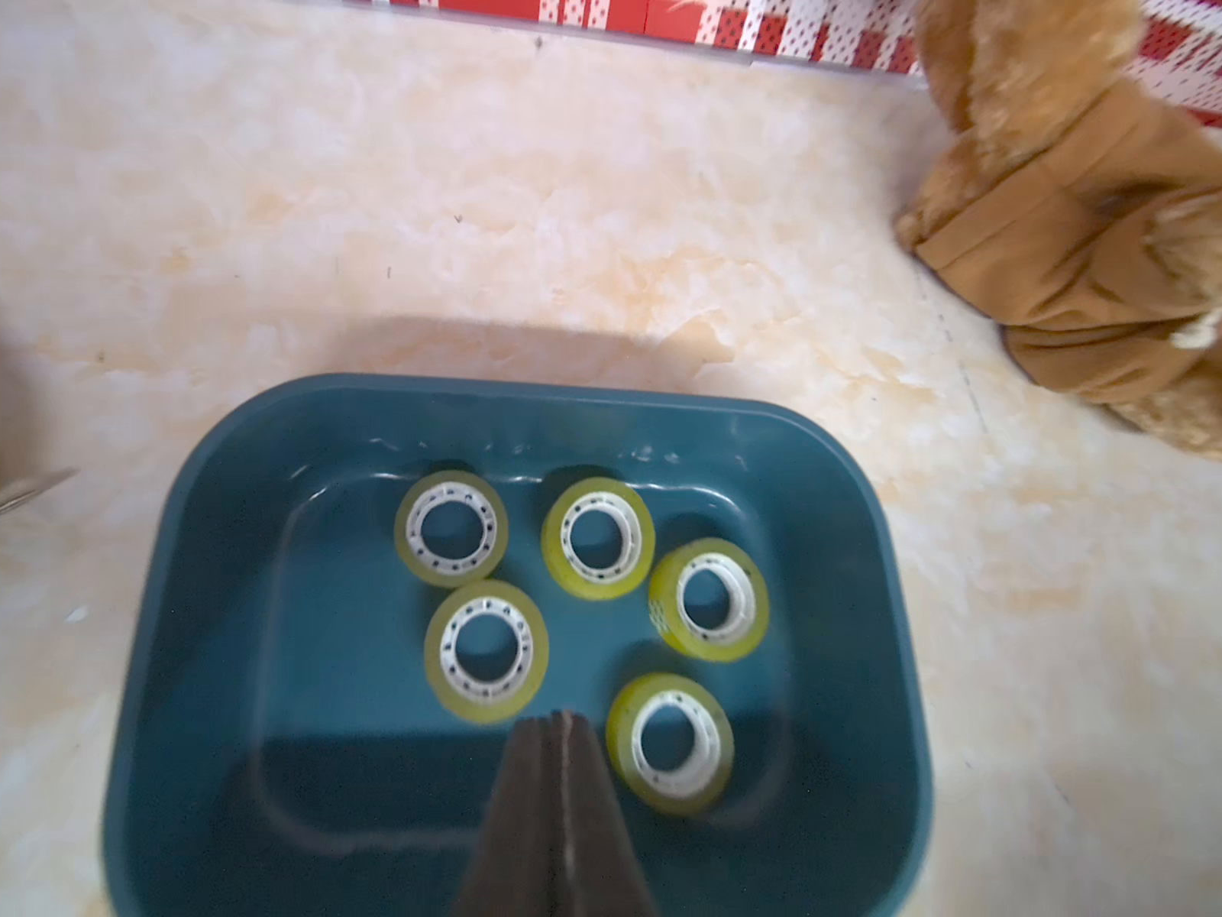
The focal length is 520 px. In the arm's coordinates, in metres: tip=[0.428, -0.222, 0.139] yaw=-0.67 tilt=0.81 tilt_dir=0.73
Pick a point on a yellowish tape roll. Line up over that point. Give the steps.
Yellowish tape roll: at (679, 791)
Going straight down, the gripper lands at: (495, 691)
Error right in the picture ≈ 0.072 m
Error up in the picture ≈ -0.034 m
Picture right, in the arm's axes = (cos(yaw), sin(yaw)) = (cos(-0.67), sin(-0.67)) = (0.784, -0.621)
Picture up, in the arm's axes = (-sin(yaw), cos(yaw)) = (0.621, 0.784)
Move = error right × picture right + error up × picture up = 0.072 × (0.784, -0.621) + (-0.034) × (0.621, 0.784) = (0.035, -0.071) m
New position = tip + move = (0.428, -0.222) + (0.035, -0.071) = (0.463, -0.293) m
Length of the move = √(0.035² + (-0.071)²) = 0.079 m
Already lined up (within 0.02 m)? 0.079 ≥ 0.02, so no
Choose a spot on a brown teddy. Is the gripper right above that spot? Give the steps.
Brown teddy: at (1086, 218)
Going straight down, the gripper lands at: (495, 691)
Error right in the picture ≈ 0.265 m
Error up in the picture ≈ 0.192 m
Picture right, in the arm's axes = (cos(yaw), sin(yaw)) = (cos(-0.67), sin(-0.67)) = (0.784, -0.621)
Picture up, in the arm's axes = (-sin(yaw), cos(yaw)) = (0.621, 0.784)
Move = error right × picture right + error up × picture up = 0.265 × (0.784, -0.621) + 0.192 × (0.621, 0.784) = (0.327, -0.014) m
New position = tip + move = (0.428, -0.222) + (0.327, -0.014) = (0.755, -0.236) m
Length of the move = √(0.327² + (-0.014)²) = 0.327 m
Lined up (within 0.02 m)? 0.327 ≥ 0.02, so no
